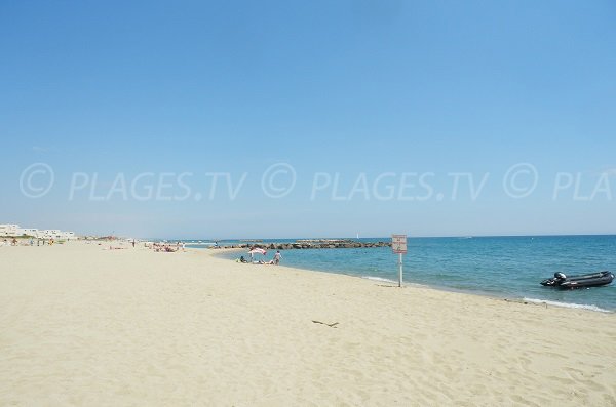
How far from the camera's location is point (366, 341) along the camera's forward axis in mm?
7953

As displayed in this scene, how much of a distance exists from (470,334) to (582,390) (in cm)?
308

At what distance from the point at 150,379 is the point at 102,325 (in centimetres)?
372

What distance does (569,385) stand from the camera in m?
5.93

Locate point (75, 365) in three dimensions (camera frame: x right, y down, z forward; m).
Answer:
(-3.96, 2.77, 5.99)

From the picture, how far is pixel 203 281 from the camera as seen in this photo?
16406 millimetres

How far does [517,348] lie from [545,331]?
2.41 m

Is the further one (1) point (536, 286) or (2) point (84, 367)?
(1) point (536, 286)

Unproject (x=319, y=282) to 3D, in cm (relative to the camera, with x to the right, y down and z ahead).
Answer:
(64, 427, 1898)

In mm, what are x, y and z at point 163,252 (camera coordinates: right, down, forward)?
(-18954, 6475, 46156)

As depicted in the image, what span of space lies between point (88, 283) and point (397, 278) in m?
18.2

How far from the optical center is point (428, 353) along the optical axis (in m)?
7.31

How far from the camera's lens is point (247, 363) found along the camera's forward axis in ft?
21.1

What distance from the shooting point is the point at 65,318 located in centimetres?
889

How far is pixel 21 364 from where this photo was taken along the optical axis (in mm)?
5898

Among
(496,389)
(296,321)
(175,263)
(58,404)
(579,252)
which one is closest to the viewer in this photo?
(58,404)

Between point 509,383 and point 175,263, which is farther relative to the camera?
point 175,263

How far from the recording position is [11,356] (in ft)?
20.5

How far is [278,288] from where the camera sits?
15453 mm

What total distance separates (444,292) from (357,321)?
8.87 meters

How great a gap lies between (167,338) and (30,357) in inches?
92.6

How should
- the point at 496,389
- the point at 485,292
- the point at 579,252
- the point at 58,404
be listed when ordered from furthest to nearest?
the point at 579,252
the point at 485,292
the point at 496,389
the point at 58,404
